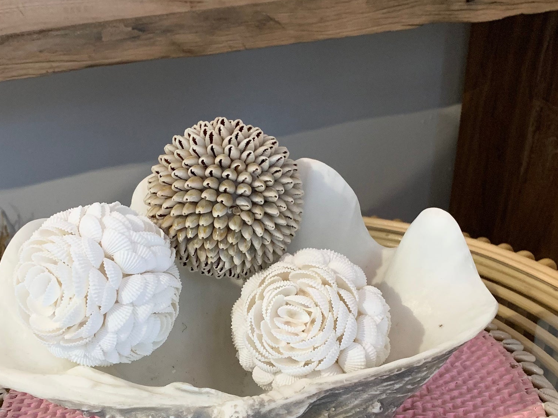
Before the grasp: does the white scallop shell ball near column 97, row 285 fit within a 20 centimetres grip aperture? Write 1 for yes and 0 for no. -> 1
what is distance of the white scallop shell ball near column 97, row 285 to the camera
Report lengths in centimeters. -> 46.1 centimetres.
